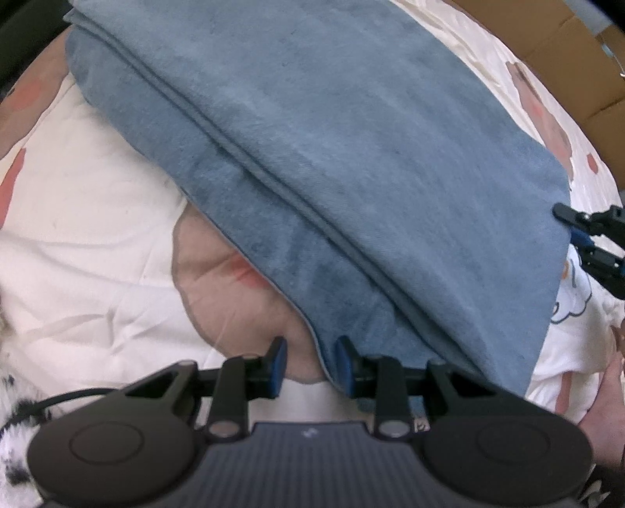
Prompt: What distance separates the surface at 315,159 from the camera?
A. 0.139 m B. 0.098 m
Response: A

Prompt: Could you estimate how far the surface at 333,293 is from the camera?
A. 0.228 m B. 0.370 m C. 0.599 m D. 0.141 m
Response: D

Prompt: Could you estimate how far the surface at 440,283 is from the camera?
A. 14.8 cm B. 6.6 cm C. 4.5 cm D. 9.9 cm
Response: A

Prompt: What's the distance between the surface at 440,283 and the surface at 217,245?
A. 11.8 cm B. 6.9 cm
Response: A

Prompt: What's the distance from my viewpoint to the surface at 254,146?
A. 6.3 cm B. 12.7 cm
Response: B

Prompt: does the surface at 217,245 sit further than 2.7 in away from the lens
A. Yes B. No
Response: A

